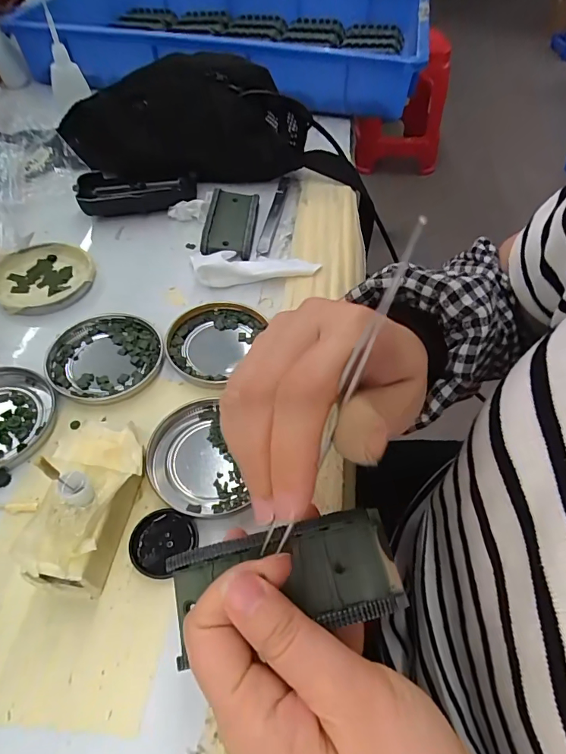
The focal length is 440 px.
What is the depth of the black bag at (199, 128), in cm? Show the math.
Edges: (56, 128), (312, 122)
Real size ≈ 26.2 cm
Size in the image = √((312 − 56)² + (128 − 122)²) = 256 px
Depth = focal length × real size ÷ size in the image = 440 × 26.2 ÷ 256 = 45.0 cm
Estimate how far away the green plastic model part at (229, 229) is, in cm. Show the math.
Edges: (220, 188), (208, 255)
Real size ≈ 6.4 cm
Size in the image = √((220 − 208)² + (255 − 188)²) = 68 px
Depth = focal length × real size ÷ size in the image = 440 × 6.4 ÷ 68 = 41.4 cm
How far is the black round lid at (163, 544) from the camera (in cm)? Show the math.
Edges: (188, 516), (138, 571)
Real size ≈ 4.1 cm
Size in the image = √((188 − 138)² + (571 − 516)²) = 74 px
Depth = focal length × real size ÷ size in the image = 440 × 4.1 ÷ 74 = 24.4 cm
